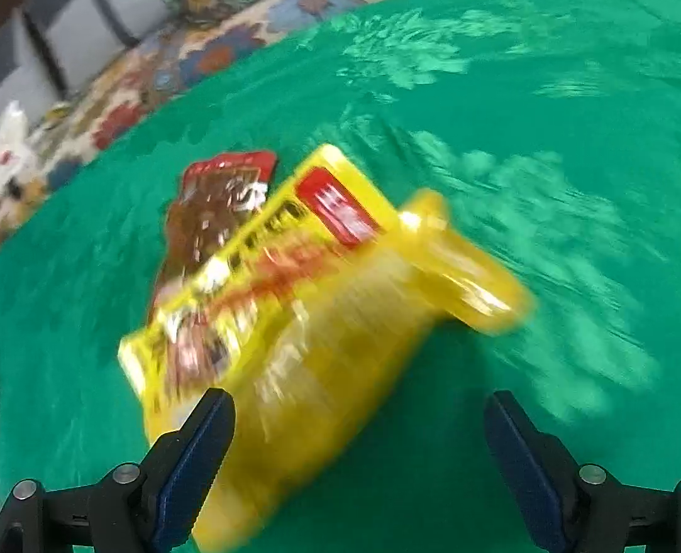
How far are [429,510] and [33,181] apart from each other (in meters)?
1.054

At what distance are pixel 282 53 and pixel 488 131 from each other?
21.1cm

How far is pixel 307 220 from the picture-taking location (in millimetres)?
175

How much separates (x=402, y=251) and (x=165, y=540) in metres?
0.125

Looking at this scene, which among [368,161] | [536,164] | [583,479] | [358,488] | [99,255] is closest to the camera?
[583,479]

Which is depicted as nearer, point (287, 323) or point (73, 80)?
point (287, 323)

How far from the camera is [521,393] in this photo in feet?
0.409

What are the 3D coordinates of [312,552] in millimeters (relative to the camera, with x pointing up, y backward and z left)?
(-108, -125, 13)

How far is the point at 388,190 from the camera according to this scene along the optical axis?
0.186m

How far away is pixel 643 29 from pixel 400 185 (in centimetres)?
23.7

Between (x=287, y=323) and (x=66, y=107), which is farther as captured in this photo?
(x=66, y=107)

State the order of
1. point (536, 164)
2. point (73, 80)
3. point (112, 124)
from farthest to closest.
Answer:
point (73, 80), point (112, 124), point (536, 164)

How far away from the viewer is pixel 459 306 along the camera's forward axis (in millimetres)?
140

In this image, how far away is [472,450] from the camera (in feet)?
0.401

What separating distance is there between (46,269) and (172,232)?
0.706 ft

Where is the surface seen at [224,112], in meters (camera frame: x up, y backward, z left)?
(0.131, -0.283, 0.094)

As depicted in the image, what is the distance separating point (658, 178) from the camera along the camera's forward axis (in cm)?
13.4

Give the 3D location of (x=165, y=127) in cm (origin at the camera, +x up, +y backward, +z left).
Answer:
(13.8, -31.7, 16.3)

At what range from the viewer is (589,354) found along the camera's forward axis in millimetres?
120

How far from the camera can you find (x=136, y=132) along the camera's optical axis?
343 mm

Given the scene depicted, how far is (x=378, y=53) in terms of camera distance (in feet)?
0.809

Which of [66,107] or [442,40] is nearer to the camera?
[442,40]

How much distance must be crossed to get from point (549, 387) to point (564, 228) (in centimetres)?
6.8
